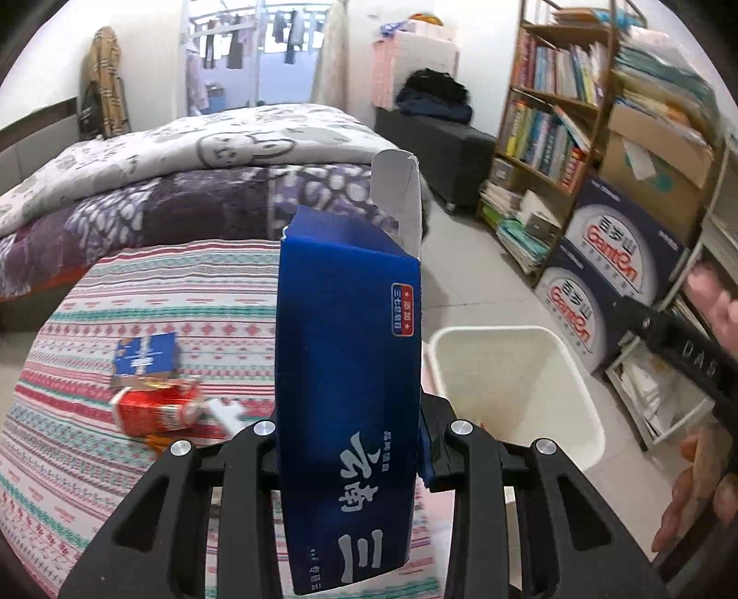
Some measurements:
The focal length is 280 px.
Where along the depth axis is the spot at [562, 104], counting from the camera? Maybe 59.3 centimetres.
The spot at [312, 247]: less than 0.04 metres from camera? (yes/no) no
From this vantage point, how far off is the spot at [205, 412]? Its depth is about 23.3 centimetres.
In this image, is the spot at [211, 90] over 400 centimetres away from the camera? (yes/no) no
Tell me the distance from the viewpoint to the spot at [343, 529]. Close to 6.2 centimetres.
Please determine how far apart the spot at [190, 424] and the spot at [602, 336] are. About 90.4 centimetres.
